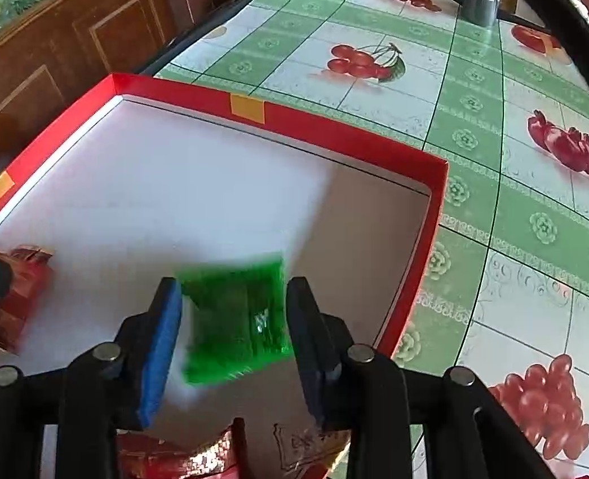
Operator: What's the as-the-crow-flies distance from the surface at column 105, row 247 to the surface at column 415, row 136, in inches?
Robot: Just about 8.2in.
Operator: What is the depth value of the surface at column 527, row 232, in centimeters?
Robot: The depth is 17.9cm.
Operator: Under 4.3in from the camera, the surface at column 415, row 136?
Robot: no
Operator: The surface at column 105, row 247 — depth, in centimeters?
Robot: Approximately 17.6cm.
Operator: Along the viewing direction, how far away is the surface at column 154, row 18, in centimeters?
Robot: Close to 95.5cm.
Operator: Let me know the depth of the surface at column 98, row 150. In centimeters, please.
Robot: Somewhere near 21.7cm.
